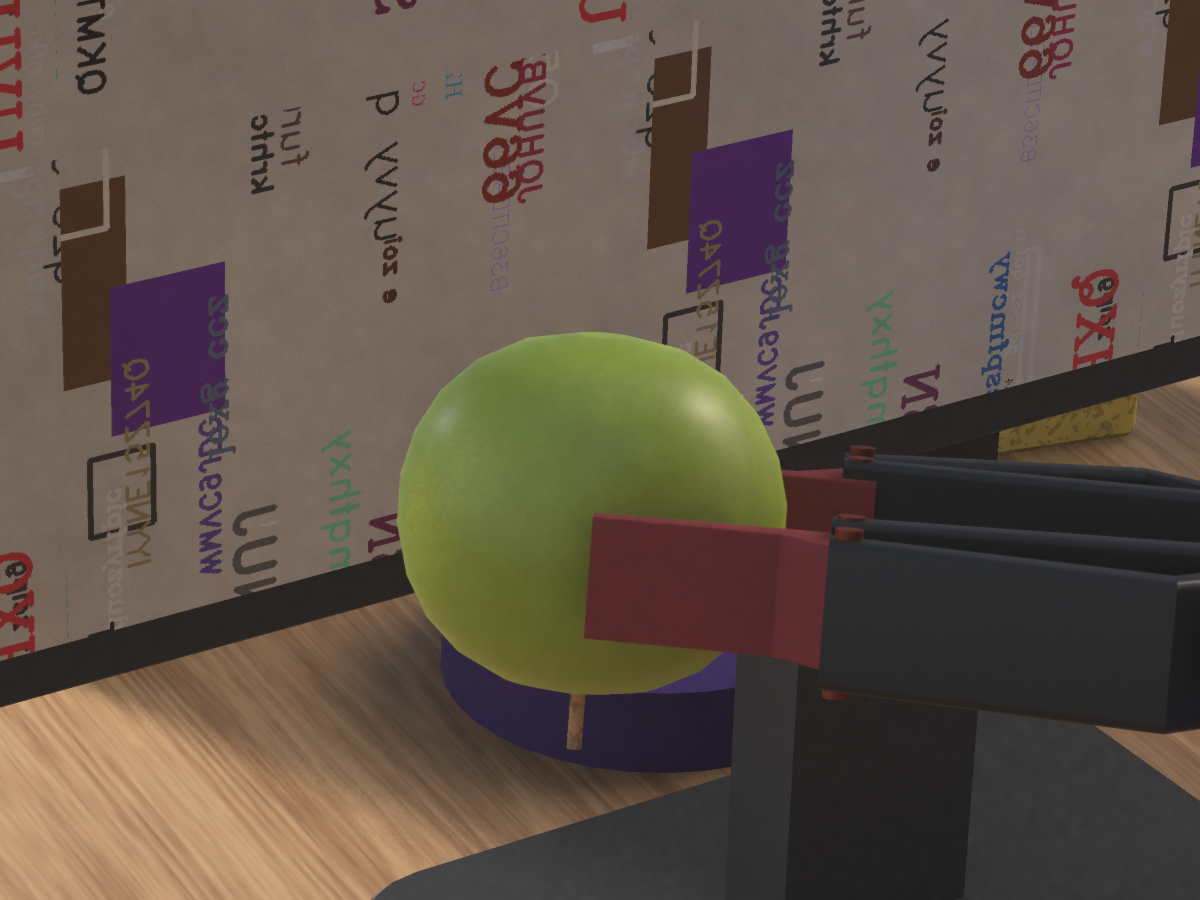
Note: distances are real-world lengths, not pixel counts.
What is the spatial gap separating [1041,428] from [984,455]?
0.298 m

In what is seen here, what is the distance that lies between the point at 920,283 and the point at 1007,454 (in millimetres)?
350

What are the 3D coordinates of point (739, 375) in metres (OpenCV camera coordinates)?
(0.031, -0.017, 1.097)

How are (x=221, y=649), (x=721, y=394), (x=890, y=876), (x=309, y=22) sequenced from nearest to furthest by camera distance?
1. (x=721, y=394)
2. (x=309, y=22)
3. (x=890, y=876)
4. (x=221, y=649)

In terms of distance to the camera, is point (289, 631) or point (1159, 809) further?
point (289, 631)

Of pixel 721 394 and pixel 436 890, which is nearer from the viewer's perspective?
pixel 721 394

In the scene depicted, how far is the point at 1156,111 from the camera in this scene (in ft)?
3.725

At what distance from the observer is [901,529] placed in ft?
2.573

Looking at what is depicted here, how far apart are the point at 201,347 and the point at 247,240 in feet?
0.080

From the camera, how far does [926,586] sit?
76.5 centimetres

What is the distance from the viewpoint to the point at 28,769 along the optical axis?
4.206ft

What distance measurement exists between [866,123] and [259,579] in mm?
170

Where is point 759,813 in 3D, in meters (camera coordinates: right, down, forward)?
(0.038, 0.088, 1.189)

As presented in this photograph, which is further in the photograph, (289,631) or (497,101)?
(289,631)

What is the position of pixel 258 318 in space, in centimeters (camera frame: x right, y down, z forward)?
(-7.1, -2.7, 101.7)

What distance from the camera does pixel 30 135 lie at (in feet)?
3.177

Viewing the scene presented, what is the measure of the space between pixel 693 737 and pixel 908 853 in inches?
3.90

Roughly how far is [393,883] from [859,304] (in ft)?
0.688

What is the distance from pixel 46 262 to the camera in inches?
38.69

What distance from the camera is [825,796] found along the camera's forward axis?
1181 millimetres

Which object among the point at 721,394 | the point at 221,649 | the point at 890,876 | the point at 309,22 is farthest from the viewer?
the point at 221,649

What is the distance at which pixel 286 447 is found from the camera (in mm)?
1035

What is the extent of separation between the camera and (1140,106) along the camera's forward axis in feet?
3.714
